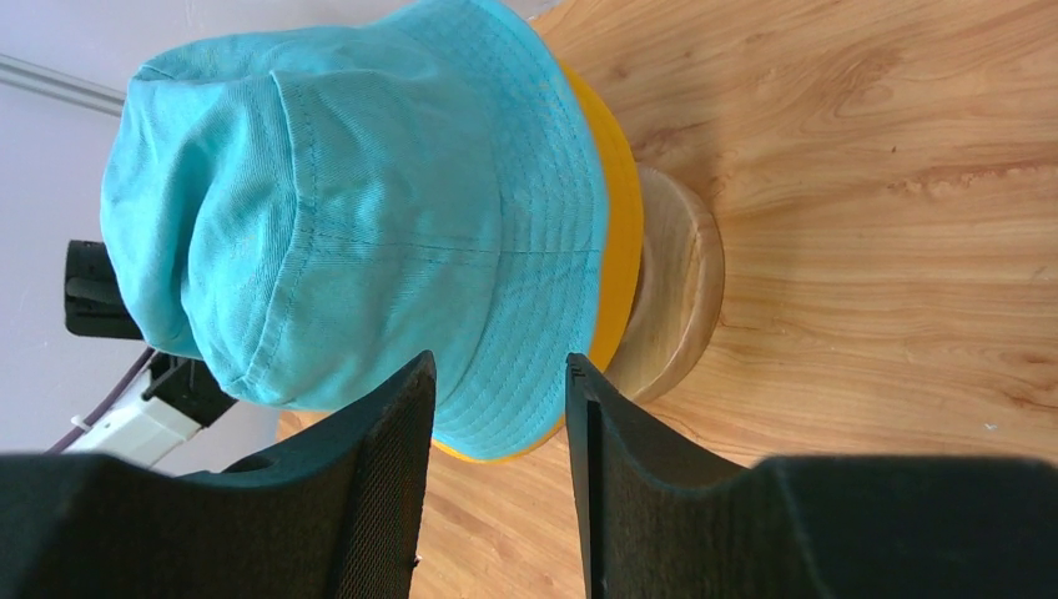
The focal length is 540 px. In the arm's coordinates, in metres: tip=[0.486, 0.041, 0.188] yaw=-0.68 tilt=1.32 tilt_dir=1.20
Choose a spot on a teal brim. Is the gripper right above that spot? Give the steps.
Teal brim: at (499, 363)
Going straight down, the gripper lands at: (786, 408)
Gap right in the picture ≈ -0.056 m
Gap up in the picture ≈ 0.014 m
Picture right, in the arm's axes = (cos(yaw), sin(yaw)) = (cos(-0.68), sin(-0.68)) = (0.778, -0.629)
Picture up, in the arm's axes = (-sin(yaw), cos(yaw)) = (0.629, 0.778)
Move = gap right * picture right + gap up * picture up = -0.056 * (0.778, -0.629) + 0.014 * (0.629, 0.778) = (-0.035, 0.046) m
New position = tip + move = (0.486, 0.041) + (-0.035, 0.046) = (0.451, 0.087) m
Distance to move = sqrt((-0.035)^2 + 0.046^2) = 0.058 m
Lined up (within 0.02 m)? 0.058 >= 0.02, so no
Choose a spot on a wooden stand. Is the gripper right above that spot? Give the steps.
Wooden stand: at (680, 293)
Going straight down, the gripper lands at: (786, 408)
Gap right in the picture ≈ -0.042 m
Gap up in the picture ≈ 0.065 m
Picture right, in the arm's axes = (cos(yaw), sin(yaw)) = (cos(-0.68), sin(-0.68)) = (0.778, -0.629)
Picture up, in the arm's axes = (-sin(yaw), cos(yaw)) = (0.629, 0.778)
Move = gap right * picture right + gap up * picture up = -0.042 * (0.778, -0.629) + 0.065 * (0.629, 0.778) = (0.008, 0.077) m
New position = tip + move = (0.486, 0.041) + (0.008, 0.077) = (0.494, 0.118) m
Distance to move = sqrt(0.008^2 + 0.077^2) = 0.077 m
Lined up (within 0.02 m)? 0.077 >= 0.02, so no
